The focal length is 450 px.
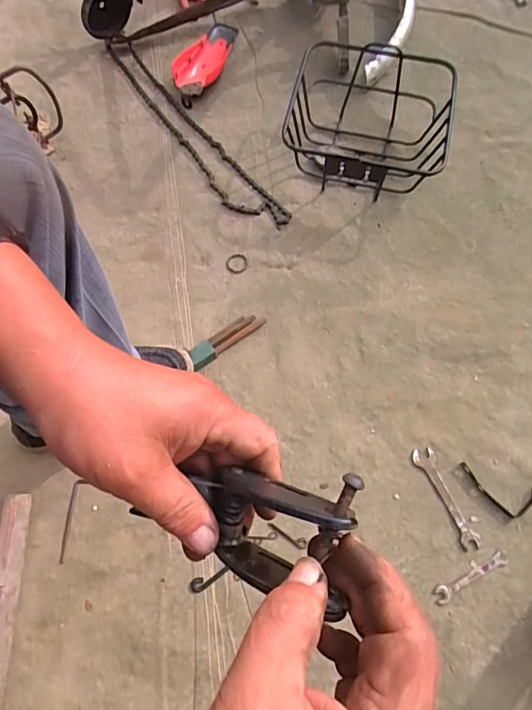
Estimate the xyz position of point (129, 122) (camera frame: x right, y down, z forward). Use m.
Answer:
(-0.260, -0.442, 0.857)

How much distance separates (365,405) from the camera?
69.4 cm

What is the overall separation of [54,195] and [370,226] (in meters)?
0.55

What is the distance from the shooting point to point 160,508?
0.22 metres

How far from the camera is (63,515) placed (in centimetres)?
65.0

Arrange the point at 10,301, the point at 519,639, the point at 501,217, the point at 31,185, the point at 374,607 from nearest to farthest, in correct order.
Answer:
the point at 374,607 → the point at 10,301 → the point at 31,185 → the point at 519,639 → the point at 501,217

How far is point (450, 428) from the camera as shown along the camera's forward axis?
680 millimetres

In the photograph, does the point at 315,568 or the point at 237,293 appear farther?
the point at 237,293

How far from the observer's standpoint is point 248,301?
741 mm

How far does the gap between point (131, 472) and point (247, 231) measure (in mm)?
636

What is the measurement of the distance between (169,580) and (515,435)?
1.783 ft

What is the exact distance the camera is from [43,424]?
0.21 meters

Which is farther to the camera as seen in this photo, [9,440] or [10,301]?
[9,440]

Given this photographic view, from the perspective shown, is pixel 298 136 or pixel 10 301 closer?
pixel 10 301

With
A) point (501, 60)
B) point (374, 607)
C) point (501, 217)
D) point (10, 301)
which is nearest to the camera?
point (374, 607)

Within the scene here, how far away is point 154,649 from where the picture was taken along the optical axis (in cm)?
59.4

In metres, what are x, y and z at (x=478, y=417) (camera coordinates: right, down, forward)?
(0.321, 0.094, 0.682)

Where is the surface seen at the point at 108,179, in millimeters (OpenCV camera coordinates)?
(-289, -322, 827)

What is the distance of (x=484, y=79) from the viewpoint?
2.757 feet

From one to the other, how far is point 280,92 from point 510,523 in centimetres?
80.9

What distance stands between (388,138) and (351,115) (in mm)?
78

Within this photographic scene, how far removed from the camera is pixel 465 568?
619mm

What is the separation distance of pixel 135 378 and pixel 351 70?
2.757ft
